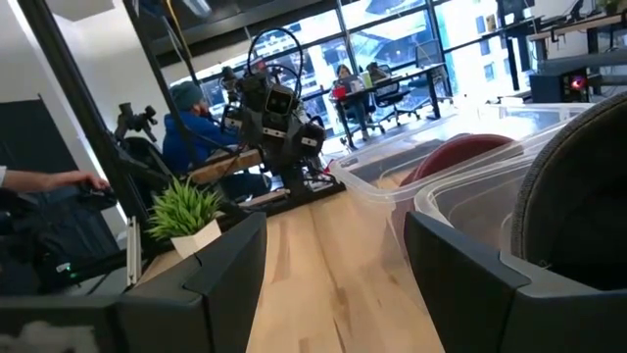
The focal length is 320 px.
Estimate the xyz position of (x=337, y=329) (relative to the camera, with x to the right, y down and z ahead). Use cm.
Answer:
(2.7, 16.8, 34.7)

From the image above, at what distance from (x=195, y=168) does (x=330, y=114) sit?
2.809 m

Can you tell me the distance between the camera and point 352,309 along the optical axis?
1.214ft

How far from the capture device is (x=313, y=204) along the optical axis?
2.370ft

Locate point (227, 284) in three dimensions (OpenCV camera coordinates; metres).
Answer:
(-0.018, 0.023, 0.066)

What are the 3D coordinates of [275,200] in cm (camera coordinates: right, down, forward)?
(-8.9, 5.8, 76.6)

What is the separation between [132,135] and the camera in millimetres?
1821

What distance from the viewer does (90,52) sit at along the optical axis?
10.698 feet

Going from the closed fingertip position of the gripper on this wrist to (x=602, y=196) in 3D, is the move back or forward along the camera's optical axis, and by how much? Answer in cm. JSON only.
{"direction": "forward", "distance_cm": 3.1}

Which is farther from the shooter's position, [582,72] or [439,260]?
[582,72]

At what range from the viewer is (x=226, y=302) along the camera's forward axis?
0.066 metres

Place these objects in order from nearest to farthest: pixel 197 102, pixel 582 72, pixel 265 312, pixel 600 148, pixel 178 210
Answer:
pixel 600 148
pixel 265 312
pixel 178 210
pixel 197 102
pixel 582 72

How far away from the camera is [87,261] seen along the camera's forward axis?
74.8 centimetres

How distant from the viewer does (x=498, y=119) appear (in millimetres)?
451

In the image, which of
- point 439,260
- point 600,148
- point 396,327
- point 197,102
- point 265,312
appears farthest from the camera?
point 197,102

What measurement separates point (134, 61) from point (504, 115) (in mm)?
3737

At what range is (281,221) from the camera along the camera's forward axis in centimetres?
68.7

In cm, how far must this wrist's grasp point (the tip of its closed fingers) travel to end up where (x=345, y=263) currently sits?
37.2

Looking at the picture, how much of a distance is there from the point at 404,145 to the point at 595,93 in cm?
357.4

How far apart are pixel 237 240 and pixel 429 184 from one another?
222 millimetres

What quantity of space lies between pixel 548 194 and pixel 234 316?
0.135 m

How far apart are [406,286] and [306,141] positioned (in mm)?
324

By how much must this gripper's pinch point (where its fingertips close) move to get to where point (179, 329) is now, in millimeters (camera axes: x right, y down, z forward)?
(-31, 4, -62)

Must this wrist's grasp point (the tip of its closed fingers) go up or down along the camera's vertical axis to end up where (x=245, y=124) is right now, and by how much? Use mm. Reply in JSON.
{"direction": "up", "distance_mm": 111}

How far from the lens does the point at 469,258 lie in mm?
72

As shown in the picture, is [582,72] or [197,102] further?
[582,72]

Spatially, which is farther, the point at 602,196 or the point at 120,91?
the point at 120,91
